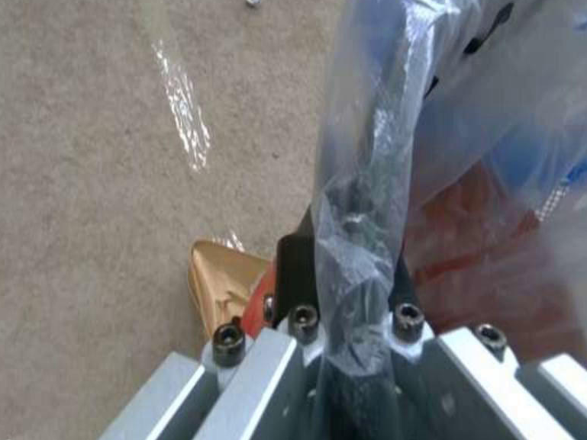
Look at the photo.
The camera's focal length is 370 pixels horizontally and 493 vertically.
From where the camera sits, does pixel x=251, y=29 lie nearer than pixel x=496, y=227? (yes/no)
No
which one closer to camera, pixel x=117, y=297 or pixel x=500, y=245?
Pixel x=500, y=245, it seems.
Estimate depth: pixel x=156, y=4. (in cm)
That's 61.2 cm.
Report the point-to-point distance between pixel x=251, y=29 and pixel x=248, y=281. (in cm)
Somewhere around 39.6 cm.
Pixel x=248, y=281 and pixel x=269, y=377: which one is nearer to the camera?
Pixel x=269, y=377 is in front.
